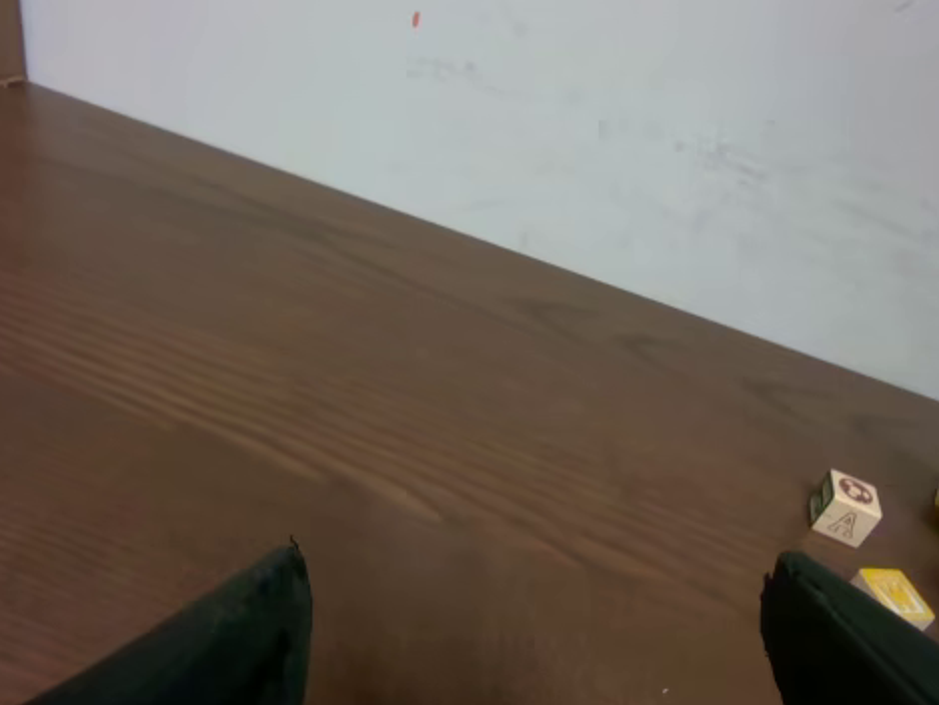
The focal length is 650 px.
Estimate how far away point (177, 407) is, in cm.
32.7
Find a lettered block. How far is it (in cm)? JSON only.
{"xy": [843, 501], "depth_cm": 38.5}
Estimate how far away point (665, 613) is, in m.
0.31
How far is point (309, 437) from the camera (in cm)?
33.9
